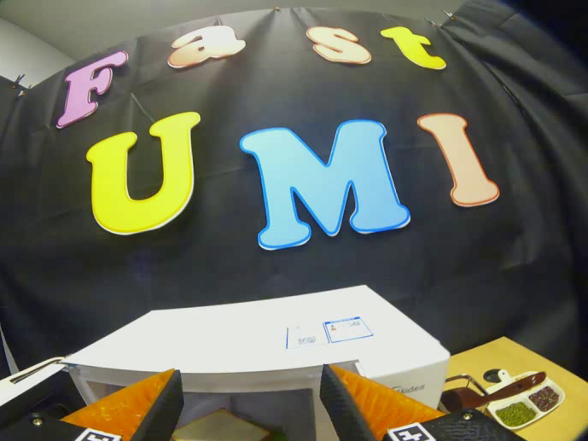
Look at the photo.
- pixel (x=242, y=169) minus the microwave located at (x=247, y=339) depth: 32.2 centimetres
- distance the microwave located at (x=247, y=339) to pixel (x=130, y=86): 81.2 centimetres
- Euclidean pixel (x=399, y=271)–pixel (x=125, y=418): 58.6 centimetres
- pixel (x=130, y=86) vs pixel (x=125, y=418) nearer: pixel (x=125, y=418)
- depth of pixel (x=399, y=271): 56.6 centimetres
